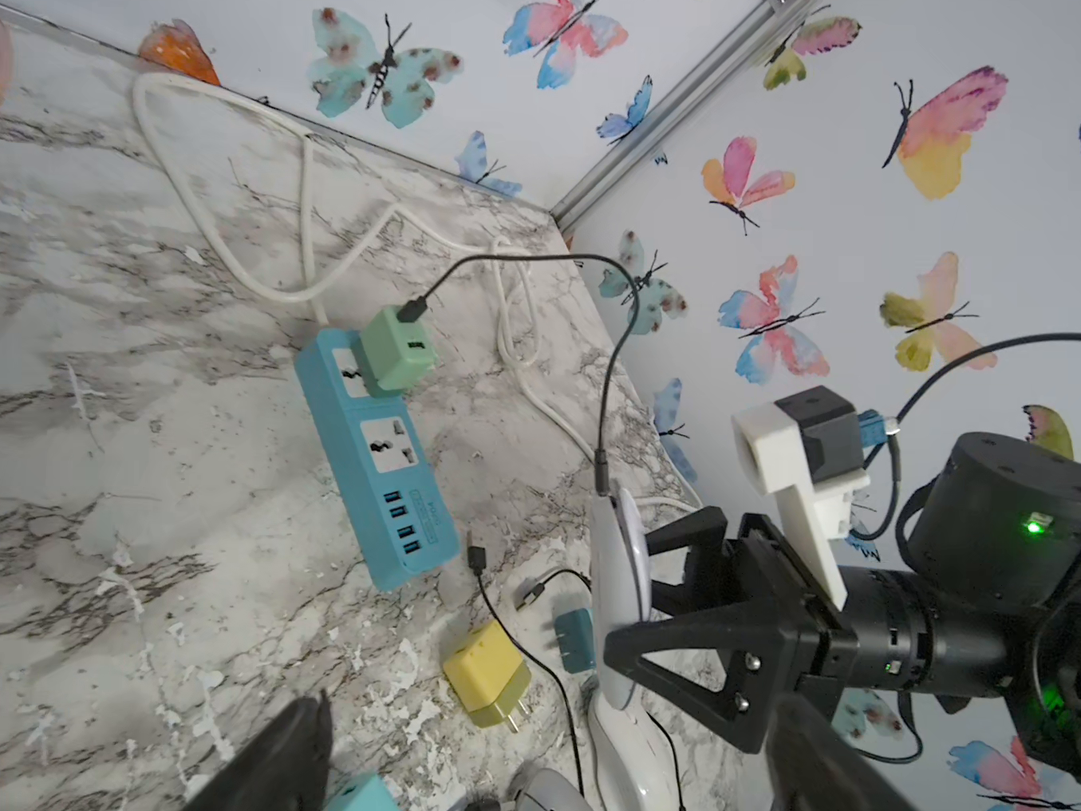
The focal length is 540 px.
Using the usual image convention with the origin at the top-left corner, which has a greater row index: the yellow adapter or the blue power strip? the yellow adapter
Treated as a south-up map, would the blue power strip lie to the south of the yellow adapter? yes
